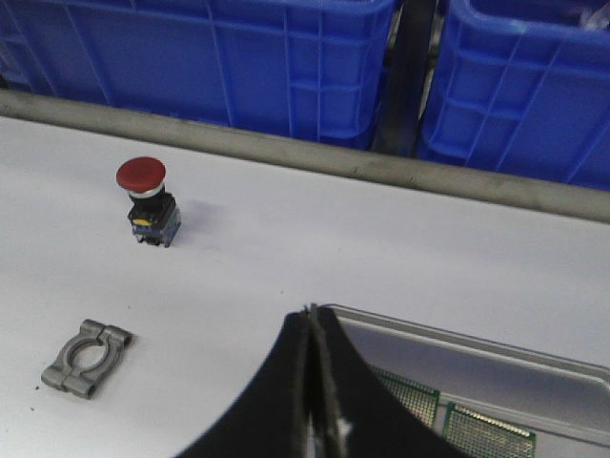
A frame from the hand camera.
Operator: closer one? the point at <34, 118> / the point at <178, 215>
Robot: The point at <178, 215>
Operator: What distance is the point at <15, 45> from the camera at? [millimeters]
Robot: 472 millimetres
Operator: What's the length of the vector from the point at <178, 215> to the point at <423, 271>? [millimeters]
Robot: 229 millimetres
Operator: The point at <423, 271> and the point at <391, 183>: how much farther off is the second one? [millimeters]
Robot: 74 millimetres
Operator: What is the Euclidean distance between the point at <428, 54> and the point at <391, 183>? [millimeters]
Robot: 176 millimetres
Operator: Depth reading at the point at <90, 381>? [millimeters]
Robot: 331 millimetres
Operator: what's the real distance the point at <34, 118> to the point at <15, 45>
[millimeters]
Robot: 92 millimetres
Operator: Camera distance of the point at <428, 54>? [millimeters]
Robot: 552 millimetres
